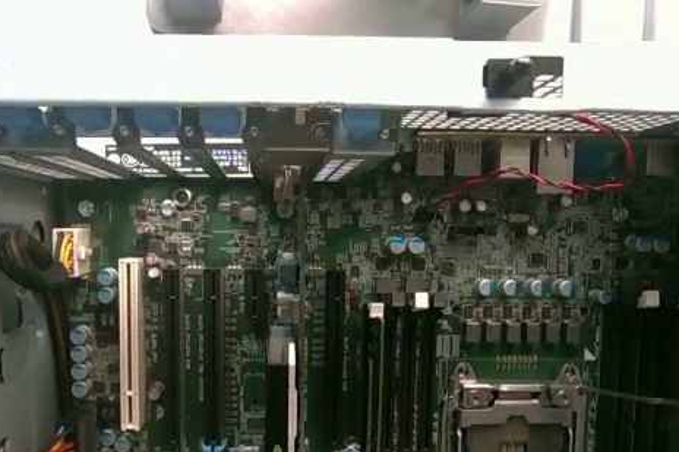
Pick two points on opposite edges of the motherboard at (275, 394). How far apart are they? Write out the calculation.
Real span: about 26.4 cm
Opposite edges: (91, 405), (598, 375)
Apparent span = sqrt((598 - 91)^2 + (405 - 375)^2) = 508 px
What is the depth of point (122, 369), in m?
0.28
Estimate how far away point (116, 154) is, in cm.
20.8
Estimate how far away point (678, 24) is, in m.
0.30
